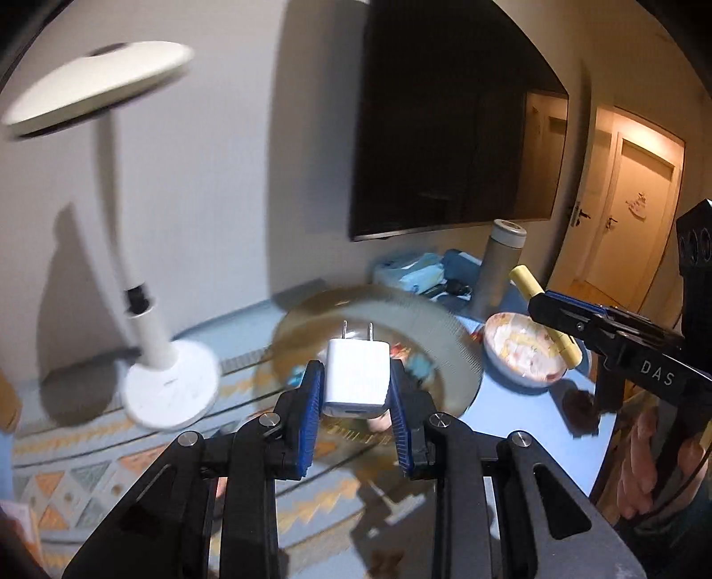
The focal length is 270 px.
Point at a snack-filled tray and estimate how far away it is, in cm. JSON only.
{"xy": [463, 352], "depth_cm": 35.7}
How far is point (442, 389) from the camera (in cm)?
35.8
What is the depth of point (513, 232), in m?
0.405
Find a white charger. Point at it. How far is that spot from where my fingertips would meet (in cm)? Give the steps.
Where the fingertips would meet: pixel (352, 368), depth ~ 13.1 cm
White charger: pixel (356, 374), depth ~ 10.1 cm
Forward = object depth - fingertip depth = 10.1 - 13.1 = -3.0 cm
Right of the fingertips ~ 0.2 cm
Down from the fingertips ~ -0.6 cm
Distance = sqrt(forward**2 + right**2 + down**2) = sqrt((-3.0)**2 + 0.2**2 + (-0.6)**2) = 3.1 cm
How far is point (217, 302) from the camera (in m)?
0.410
